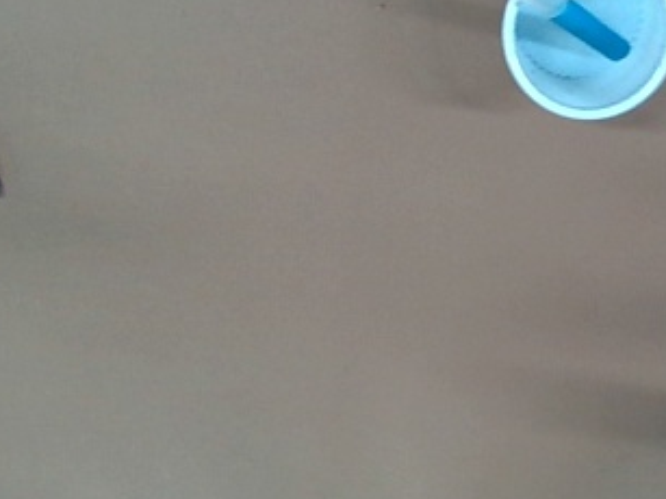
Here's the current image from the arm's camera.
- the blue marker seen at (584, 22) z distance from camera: 44 cm
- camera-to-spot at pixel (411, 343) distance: 60 cm
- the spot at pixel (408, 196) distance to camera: 56 cm
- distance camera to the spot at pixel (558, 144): 53 cm
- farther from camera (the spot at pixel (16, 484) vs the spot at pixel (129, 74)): the spot at pixel (16, 484)
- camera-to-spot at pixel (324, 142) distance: 56 cm
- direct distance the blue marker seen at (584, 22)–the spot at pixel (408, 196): 17 cm
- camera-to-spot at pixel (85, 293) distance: 63 cm
